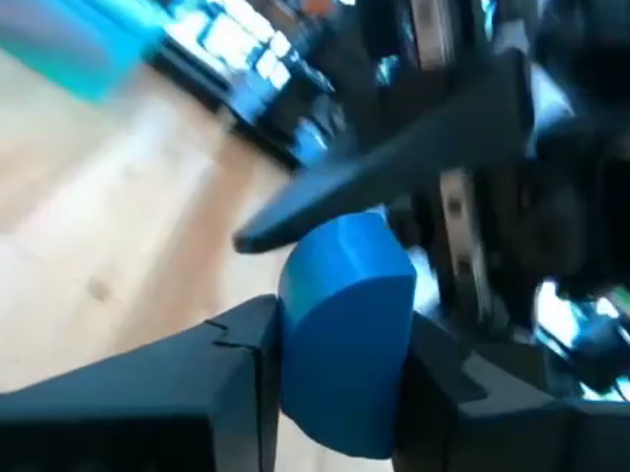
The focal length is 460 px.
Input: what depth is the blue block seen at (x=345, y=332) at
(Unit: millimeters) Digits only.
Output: 76
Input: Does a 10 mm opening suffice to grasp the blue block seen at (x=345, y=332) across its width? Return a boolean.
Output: False
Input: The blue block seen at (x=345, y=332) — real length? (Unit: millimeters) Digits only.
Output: 44
